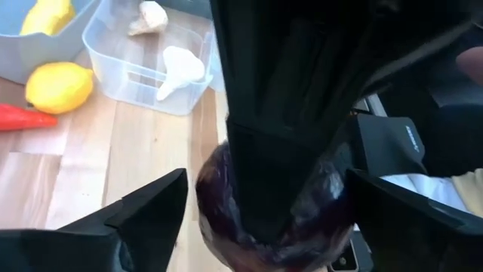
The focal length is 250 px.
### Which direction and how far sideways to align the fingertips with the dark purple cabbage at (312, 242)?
1.5 centimeters right

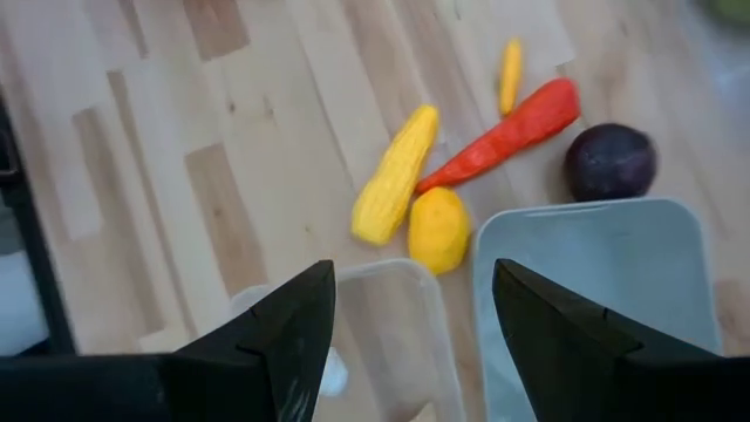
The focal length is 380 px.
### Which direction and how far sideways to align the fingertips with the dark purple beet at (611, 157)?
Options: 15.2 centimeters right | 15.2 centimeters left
15.2 centimeters right

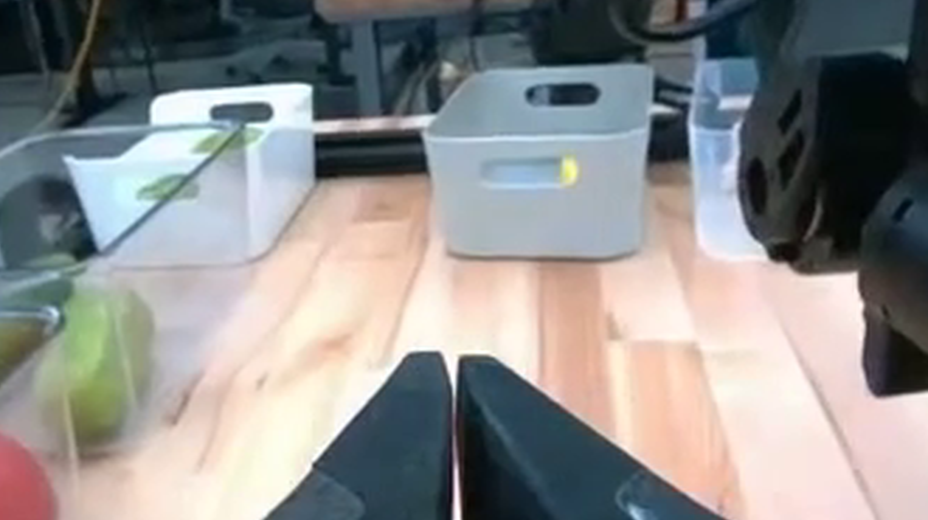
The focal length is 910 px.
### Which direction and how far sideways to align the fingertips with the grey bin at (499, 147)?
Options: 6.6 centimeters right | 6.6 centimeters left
6.6 centimeters right

